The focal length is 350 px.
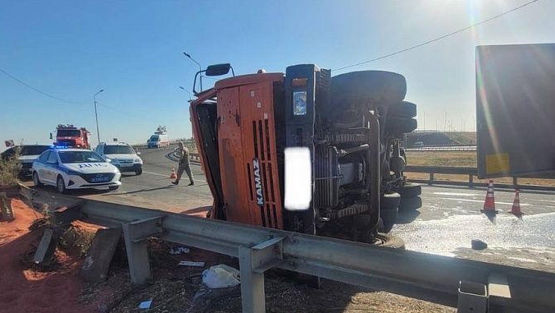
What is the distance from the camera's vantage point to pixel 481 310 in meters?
1.83

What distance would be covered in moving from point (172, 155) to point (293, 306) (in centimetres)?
3254

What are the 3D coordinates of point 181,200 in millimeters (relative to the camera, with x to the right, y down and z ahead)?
(-2994, 1383, 10894)

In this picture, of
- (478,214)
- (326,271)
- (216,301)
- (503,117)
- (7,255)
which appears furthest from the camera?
(478,214)

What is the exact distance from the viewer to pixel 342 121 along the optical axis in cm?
437

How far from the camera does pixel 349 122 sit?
4372 mm

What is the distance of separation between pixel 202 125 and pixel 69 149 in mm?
11361

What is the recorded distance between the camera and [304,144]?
12.1 ft

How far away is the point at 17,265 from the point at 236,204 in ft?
10.3

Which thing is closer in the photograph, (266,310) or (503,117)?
(503,117)

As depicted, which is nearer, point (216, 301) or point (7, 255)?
point (216, 301)

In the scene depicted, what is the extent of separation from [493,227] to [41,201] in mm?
8499

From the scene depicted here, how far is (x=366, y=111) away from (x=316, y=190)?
1.14m

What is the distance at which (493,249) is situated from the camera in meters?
5.59

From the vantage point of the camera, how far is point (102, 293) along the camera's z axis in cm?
390

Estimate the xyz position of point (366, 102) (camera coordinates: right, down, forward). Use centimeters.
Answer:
(106, -65, 421)

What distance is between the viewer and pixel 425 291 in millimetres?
2297

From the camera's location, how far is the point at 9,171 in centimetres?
836

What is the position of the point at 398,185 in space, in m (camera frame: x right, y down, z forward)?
(2.22, 0.53, 6.41)

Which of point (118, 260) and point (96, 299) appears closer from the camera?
point (96, 299)

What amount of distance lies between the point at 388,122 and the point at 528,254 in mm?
2884

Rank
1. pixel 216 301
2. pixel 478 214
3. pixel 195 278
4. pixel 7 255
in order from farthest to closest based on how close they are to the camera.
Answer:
pixel 478 214, pixel 7 255, pixel 195 278, pixel 216 301

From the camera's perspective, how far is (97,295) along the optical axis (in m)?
3.87
